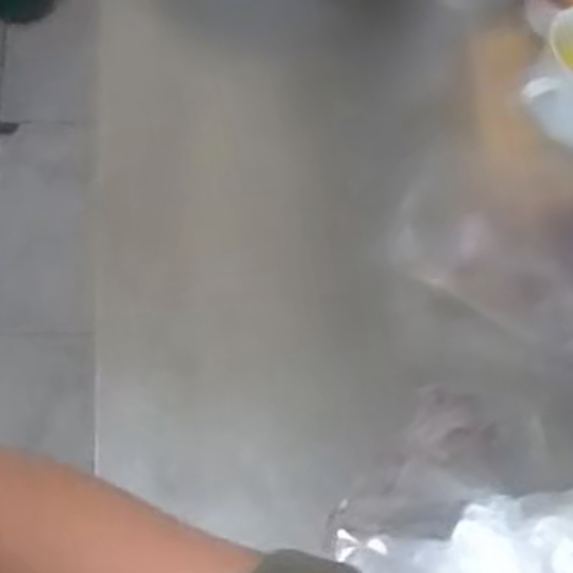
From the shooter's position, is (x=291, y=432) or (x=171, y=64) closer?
(x=291, y=432)

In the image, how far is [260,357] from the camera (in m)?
0.684

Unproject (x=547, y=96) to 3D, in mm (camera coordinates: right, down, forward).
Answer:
(164, -121, 687)

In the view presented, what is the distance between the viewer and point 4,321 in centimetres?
150.8

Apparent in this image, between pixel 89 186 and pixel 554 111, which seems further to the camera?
pixel 89 186

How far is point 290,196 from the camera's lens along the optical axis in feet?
2.489

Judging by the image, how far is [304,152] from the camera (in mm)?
783

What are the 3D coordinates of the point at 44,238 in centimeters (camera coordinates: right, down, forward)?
(-36.2, -7.0, 156.1)

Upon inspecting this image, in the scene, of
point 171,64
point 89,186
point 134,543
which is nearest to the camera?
point 134,543

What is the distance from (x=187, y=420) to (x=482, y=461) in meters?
0.183

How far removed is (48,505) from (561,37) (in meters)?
0.467

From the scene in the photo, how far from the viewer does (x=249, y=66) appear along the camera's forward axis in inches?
33.06

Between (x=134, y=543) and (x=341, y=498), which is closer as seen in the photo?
(x=134, y=543)

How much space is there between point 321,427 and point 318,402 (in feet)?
0.053

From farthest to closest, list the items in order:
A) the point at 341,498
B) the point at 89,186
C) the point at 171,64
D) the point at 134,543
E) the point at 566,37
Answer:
the point at 89,186 > the point at 171,64 > the point at 566,37 > the point at 341,498 > the point at 134,543

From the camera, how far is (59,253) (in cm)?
155.2

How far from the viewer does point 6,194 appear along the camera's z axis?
1592 millimetres

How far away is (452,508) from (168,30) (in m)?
0.426

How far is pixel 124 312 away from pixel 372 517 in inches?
7.69

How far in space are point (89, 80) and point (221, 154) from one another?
1.019 m

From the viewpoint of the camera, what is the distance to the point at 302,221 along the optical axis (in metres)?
0.750

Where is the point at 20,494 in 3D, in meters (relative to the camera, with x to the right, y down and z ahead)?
(-0.112, 0.087, 0.446)

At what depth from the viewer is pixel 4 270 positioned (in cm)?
153.8
